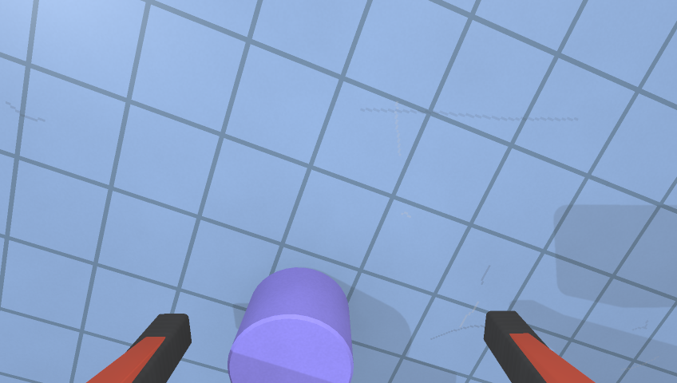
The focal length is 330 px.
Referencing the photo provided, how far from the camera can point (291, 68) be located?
0.10 metres

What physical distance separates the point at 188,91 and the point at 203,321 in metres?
0.08

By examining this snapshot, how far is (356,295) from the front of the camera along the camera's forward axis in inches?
4.86

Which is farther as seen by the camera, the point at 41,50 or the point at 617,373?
the point at 617,373

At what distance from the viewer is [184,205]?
11.2 centimetres

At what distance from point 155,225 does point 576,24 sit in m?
0.15

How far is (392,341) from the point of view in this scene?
0.424ft

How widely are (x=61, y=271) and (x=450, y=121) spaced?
0.14 metres

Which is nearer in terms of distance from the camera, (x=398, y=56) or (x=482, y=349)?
(x=398, y=56)

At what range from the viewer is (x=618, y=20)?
100 millimetres

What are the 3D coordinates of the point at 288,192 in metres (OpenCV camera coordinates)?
(-0.017, 0.000, 0.112)

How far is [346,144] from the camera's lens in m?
0.11

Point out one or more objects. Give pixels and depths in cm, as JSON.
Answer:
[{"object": "cylinder", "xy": [294, 332], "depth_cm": 9.4}]

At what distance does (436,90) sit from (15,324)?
0.17 metres

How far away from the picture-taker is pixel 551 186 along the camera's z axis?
0.11m

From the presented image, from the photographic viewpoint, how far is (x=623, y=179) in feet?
0.37

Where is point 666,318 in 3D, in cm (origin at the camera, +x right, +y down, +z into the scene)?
(12.8, 5.0, 12.9)
